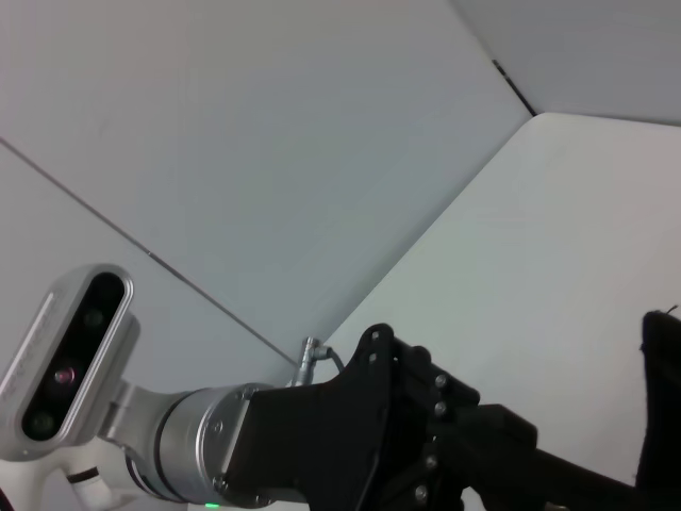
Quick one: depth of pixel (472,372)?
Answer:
approx. 532 millimeters
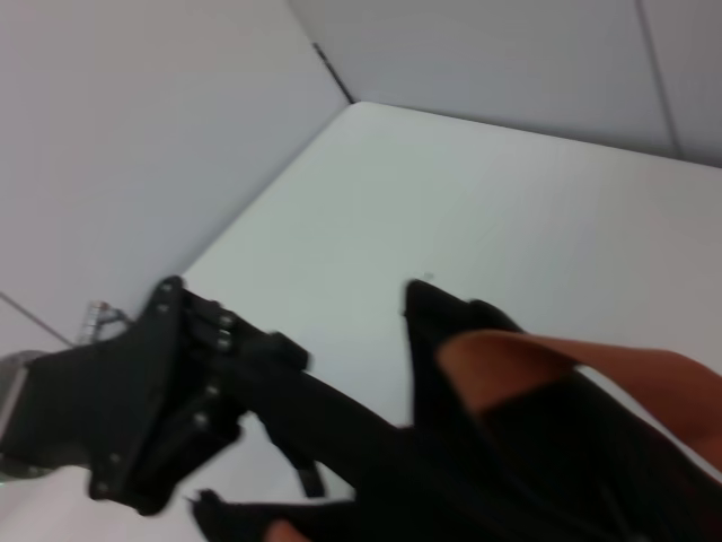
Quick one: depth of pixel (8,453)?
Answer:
approx. 243 millimeters
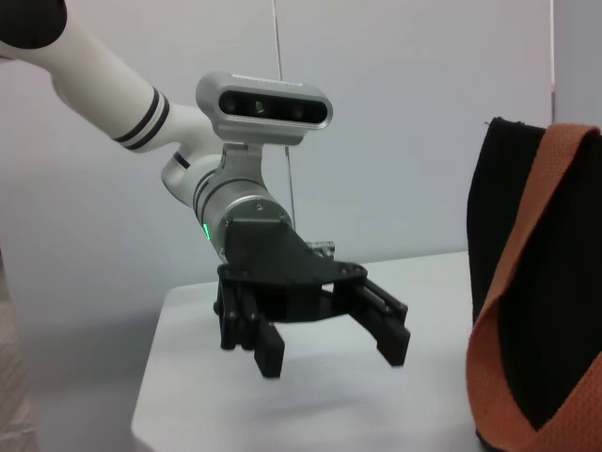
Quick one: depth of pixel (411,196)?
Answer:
approx. 847 millimeters
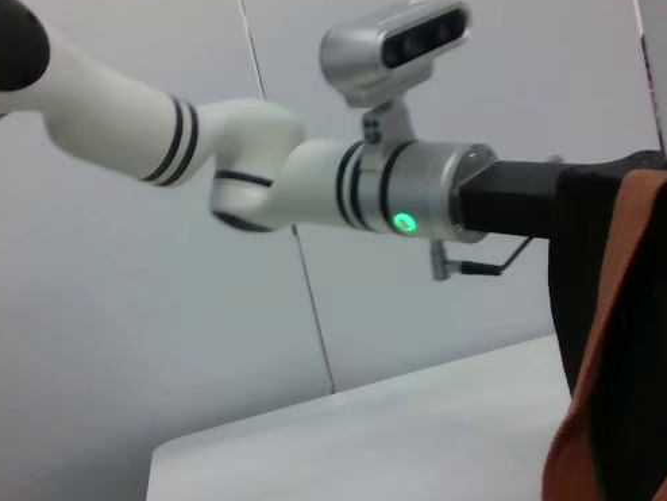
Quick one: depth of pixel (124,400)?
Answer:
approx. 813 millimeters
